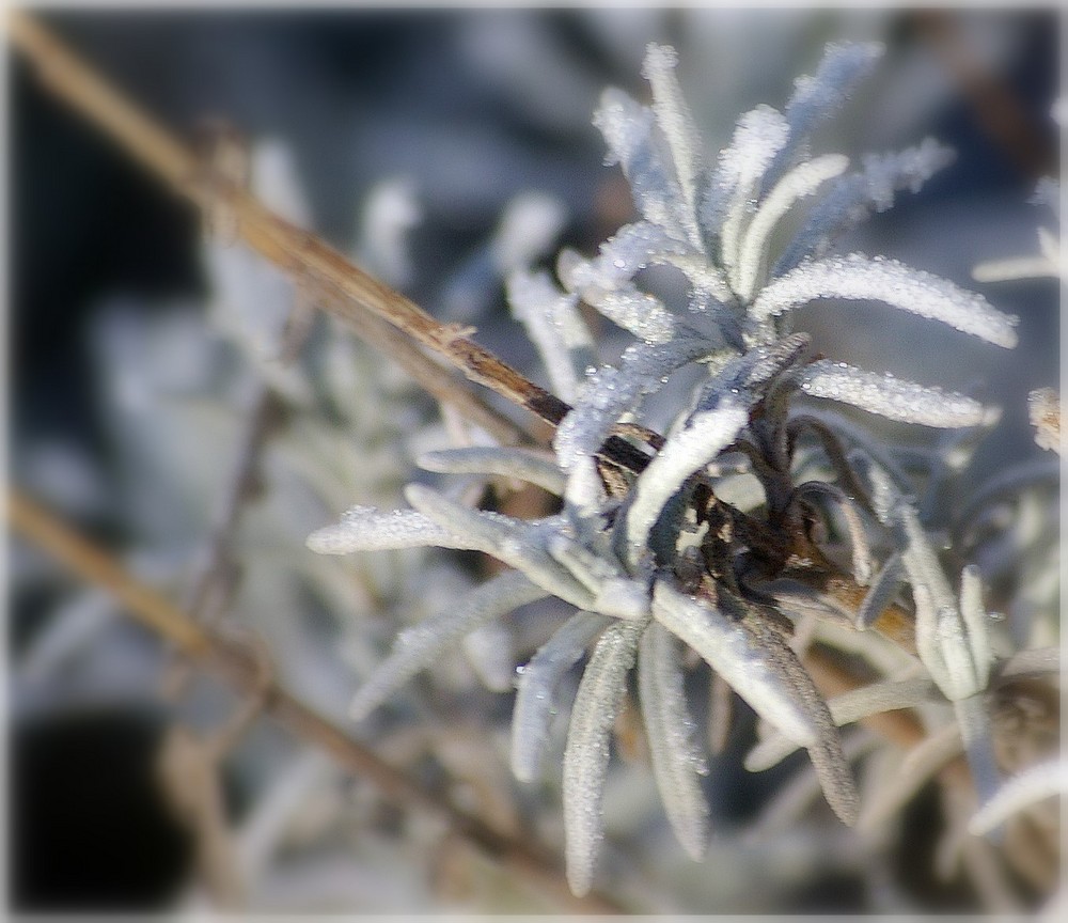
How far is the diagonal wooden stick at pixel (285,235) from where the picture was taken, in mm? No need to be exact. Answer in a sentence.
The camera is separated from the diagonal wooden stick at pixel (285,235) by 152 mm.

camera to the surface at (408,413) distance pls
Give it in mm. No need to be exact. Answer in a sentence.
By my estimate, the surface at (408,413) is 195 mm from the camera.

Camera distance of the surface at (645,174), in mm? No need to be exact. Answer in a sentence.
In this image, the depth of the surface at (645,174) is roughly 139 mm.

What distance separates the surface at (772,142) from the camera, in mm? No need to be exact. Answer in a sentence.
In this image, the depth of the surface at (772,142) is roughly 134 mm.

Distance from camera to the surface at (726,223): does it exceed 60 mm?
yes

